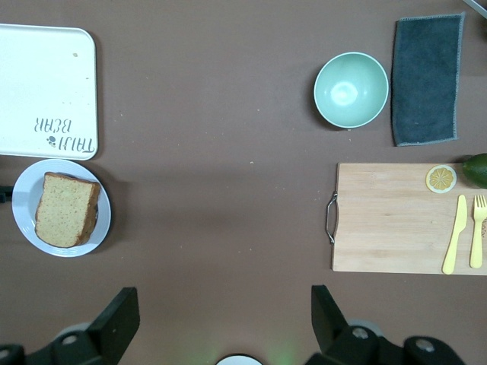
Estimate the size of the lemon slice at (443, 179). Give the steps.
Real span ~ 5.7 cm
Edge pixels: (426, 179), (456, 179)
Span in pixels = 456 - 426 = 30 px
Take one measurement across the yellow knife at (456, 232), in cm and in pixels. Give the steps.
Real span ~ 16.7 cm
Edge pixels: (447, 274), (465, 197)
Span in pixels = sqrt((465 - 447)**2 + (274 - 197)**2) = 79 px
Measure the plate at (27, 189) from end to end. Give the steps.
Real span ~ 22.2 cm
Edge pixels: (61, 160), (61, 256)
Span in pixels = 256 - 160 = 96 px
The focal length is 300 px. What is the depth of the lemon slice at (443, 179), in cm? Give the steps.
Depth = focal length * real span / span in pixels = 300 * 5.7 / 30 = 57.0 cm
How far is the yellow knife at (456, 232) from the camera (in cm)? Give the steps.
Depth = focal length * real span / span in pixels = 300 * 16.7 / 79 = 63.4 cm
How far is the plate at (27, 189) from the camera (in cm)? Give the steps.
Depth = focal length * real span / span in pixels = 300 * 22.2 / 96 = 69.4 cm
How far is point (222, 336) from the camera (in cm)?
69.7
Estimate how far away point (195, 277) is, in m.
0.67
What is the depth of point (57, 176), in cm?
59.5
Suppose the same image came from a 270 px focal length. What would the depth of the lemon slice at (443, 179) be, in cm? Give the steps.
Depth = focal length * real span / span in pixels = 270 * 5.7 / 30 = 51.3 cm
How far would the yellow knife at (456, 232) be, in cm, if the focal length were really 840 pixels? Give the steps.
Depth = focal length * real span / span in pixels = 840 * 16.7 / 79 = 177.6 cm
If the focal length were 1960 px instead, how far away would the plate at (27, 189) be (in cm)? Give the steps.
Depth = focal length * real span / span in pixels = 1960 * 22.2 / 96 = 453.2 cm
